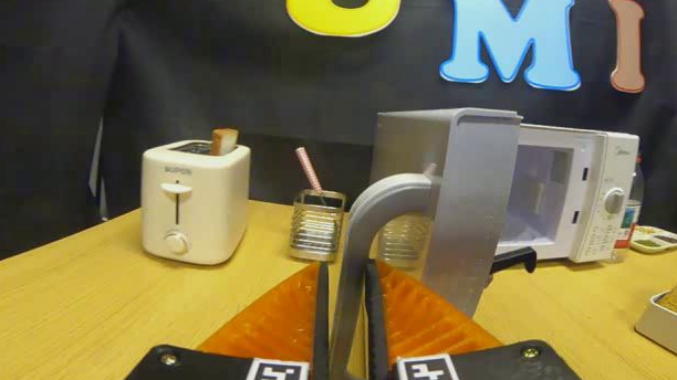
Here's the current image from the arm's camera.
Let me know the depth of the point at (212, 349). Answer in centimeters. around 9 cm
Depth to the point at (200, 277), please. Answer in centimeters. around 42 cm
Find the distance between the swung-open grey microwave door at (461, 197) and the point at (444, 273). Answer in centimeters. around 4 cm
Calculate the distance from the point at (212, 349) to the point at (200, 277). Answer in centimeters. around 37 cm
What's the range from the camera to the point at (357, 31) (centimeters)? around 73 cm
